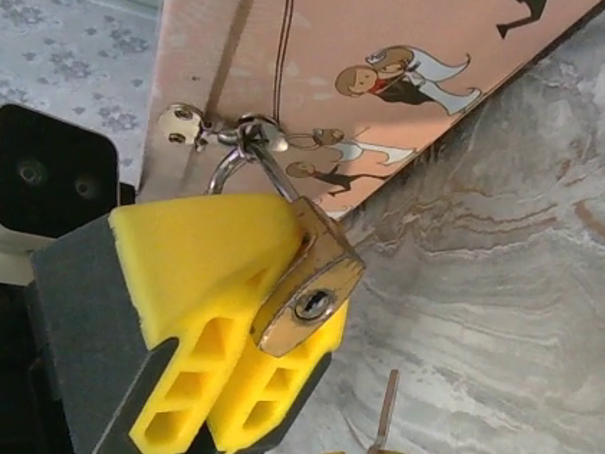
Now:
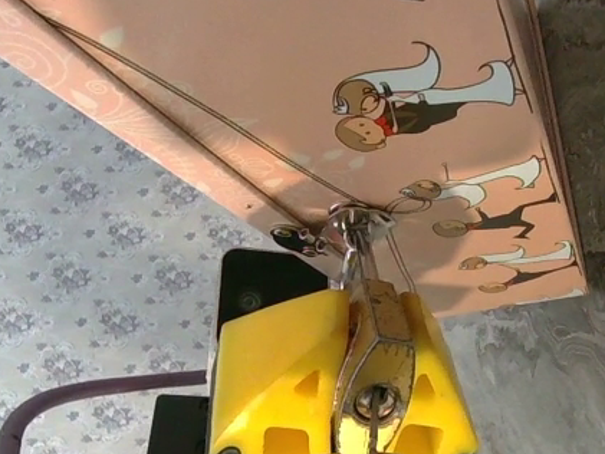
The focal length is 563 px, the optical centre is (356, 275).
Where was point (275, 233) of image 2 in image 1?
moved
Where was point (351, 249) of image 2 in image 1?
moved
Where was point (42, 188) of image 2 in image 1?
out of view
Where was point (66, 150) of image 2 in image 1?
out of view
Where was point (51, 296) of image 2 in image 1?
out of view
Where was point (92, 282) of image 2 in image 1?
out of view
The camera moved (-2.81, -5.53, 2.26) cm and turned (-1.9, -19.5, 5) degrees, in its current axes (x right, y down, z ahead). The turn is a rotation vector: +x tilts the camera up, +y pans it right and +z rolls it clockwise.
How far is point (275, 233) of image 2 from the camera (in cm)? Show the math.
Match in image 1: it moved, so can't triangulate
Depth by eye ≈ 16.3 cm
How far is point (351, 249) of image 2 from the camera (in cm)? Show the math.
Match in image 1: it moved, so can't triangulate
Depth by eye ≈ 15.1 cm
